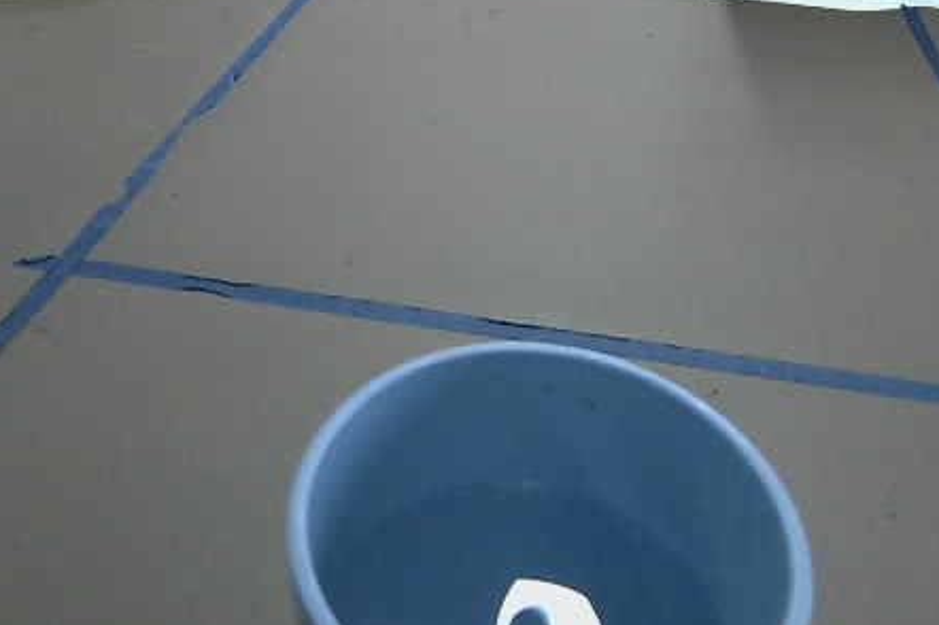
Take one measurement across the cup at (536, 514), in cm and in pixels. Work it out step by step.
Physical size ≈ 7.7 cm
Edges: (289, 514), (797, 514)
Size in the image = 797 − 289 = 508 px
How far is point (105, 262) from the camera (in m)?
0.38
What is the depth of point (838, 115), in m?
0.53
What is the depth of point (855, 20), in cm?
65.8
